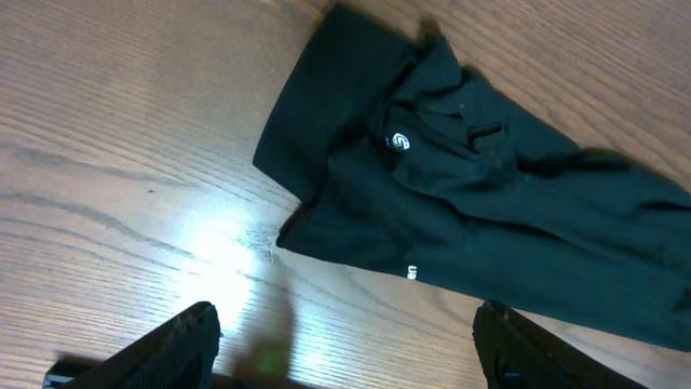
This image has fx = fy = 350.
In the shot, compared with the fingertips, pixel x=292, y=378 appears lower.
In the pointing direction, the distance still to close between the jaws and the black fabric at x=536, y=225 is 27 cm.
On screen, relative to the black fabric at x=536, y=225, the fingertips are lower.
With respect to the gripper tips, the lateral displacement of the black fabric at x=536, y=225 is 21 cm right.
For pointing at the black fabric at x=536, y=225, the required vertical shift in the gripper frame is down.
